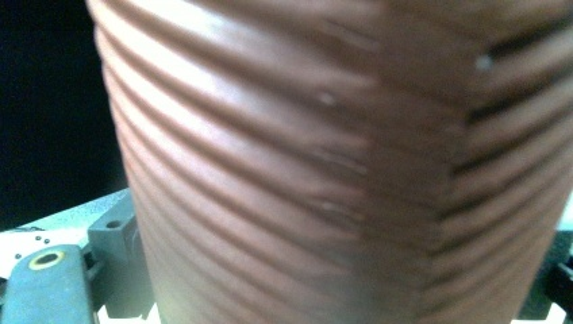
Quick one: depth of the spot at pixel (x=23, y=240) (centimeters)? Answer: About 25.0 cm from the camera.
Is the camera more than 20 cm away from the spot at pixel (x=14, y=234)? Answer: Yes.
